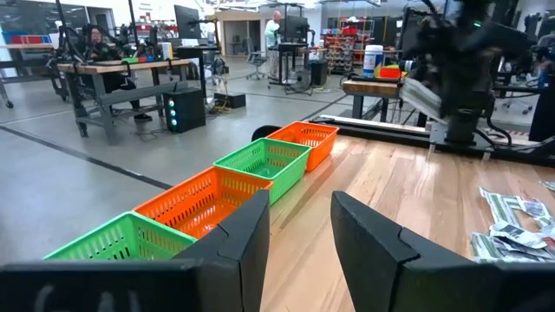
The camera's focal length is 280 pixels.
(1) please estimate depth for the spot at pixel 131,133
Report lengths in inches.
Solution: About 132.7 inches
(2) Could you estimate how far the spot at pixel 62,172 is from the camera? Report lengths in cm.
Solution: About 240.8 centimetres
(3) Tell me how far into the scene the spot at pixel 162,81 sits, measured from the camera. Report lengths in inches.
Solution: About 139.9 inches
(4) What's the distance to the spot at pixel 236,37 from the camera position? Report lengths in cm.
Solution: About 558.8 centimetres
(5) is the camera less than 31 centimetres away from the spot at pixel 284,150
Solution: Nope
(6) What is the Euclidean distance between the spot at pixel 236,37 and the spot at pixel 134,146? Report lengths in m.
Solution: About 3.541 metres
